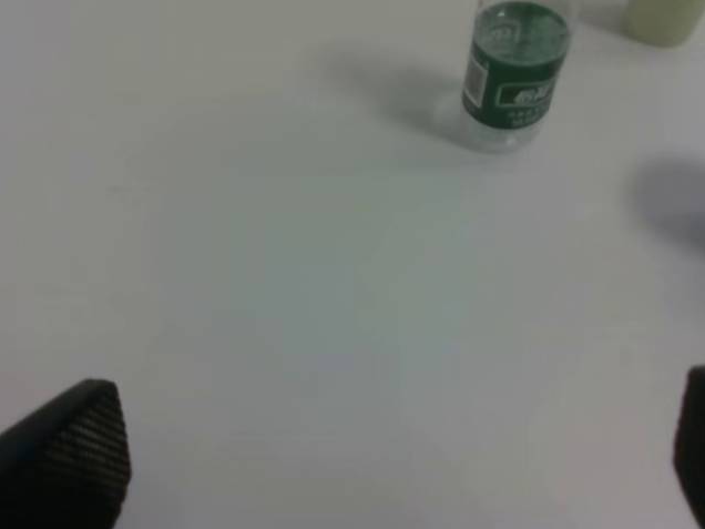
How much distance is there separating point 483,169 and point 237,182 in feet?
0.490

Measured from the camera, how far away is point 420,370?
326 mm

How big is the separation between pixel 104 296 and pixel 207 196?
8.4 centimetres

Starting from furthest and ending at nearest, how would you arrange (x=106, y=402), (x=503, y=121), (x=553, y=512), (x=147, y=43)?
(x=147, y=43) → (x=503, y=121) → (x=553, y=512) → (x=106, y=402)

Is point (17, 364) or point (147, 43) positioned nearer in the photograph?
point (17, 364)

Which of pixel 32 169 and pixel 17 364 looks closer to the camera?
pixel 17 364

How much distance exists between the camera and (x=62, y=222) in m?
0.380

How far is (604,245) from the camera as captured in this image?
37.6 centimetres

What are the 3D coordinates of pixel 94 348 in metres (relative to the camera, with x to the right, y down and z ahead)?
(-0.125, 0.041, 0.330)

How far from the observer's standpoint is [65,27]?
1.616 ft

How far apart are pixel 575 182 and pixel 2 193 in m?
0.336

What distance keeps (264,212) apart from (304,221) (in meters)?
0.024

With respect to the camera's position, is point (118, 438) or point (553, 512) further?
point (553, 512)

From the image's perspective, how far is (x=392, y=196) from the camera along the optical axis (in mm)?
396

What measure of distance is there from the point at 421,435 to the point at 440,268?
9.7cm

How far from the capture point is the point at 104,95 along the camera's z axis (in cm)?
44.7

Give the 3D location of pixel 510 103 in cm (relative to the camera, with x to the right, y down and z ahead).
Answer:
(8.7, -8.9, 37.3)

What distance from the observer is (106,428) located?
117mm

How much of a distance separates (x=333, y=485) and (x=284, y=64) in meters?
0.297

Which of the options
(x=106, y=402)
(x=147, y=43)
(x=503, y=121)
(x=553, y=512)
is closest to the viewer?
(x=106, y=402)

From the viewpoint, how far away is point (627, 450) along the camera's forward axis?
0.304 m

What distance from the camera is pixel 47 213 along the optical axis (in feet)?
1.258

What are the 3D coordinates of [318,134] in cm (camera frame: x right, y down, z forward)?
(-2.1, -8.2, 42.7)
